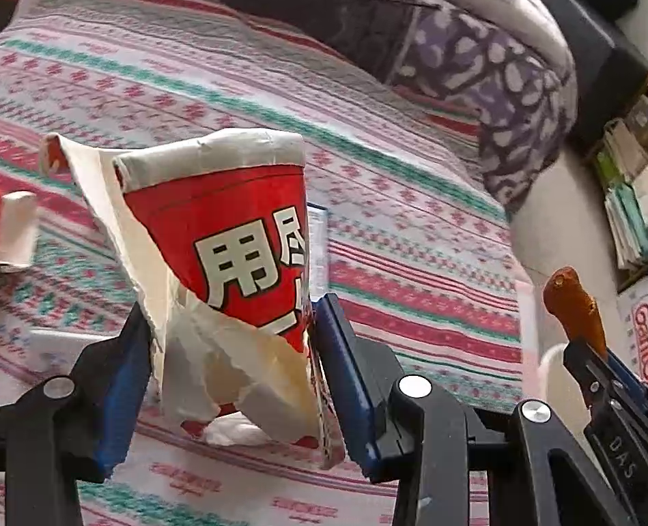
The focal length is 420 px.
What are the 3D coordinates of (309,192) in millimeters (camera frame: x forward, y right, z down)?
(337, -11, -57)

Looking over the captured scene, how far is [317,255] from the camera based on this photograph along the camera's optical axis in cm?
28.5

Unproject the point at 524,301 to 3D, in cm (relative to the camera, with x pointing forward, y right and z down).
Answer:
(37.2, 19.4, 4.1)

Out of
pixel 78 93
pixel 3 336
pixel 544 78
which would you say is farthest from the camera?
pixel 544 78

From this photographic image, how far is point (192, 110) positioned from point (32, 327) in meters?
0.218

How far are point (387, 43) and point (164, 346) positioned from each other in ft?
1.584

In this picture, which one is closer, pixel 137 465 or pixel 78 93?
pixel 137 465

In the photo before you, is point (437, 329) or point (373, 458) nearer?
point (373, 458)

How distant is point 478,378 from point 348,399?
0.258 metres

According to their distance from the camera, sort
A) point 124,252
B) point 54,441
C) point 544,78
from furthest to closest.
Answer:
1. point 544,78
2. point 124,252
3. point 54,441

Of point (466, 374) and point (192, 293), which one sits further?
point (466, 374)

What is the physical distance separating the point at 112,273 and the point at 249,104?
196 millimetres

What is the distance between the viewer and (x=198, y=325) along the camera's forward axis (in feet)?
0.326

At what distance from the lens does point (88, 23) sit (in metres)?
0.347

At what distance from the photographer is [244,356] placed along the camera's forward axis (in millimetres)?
103

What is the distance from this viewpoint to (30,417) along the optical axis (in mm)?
59

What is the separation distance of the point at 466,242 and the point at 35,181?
0.370 metres

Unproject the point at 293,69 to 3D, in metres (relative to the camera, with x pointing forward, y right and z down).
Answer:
(0.409, -0.026, -0.203)

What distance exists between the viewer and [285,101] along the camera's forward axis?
1.230 ft

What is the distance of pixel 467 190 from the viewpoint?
0.406 metres

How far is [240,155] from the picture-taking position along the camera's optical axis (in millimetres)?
101

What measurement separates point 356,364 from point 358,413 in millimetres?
13

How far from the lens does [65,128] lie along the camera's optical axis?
0.278m
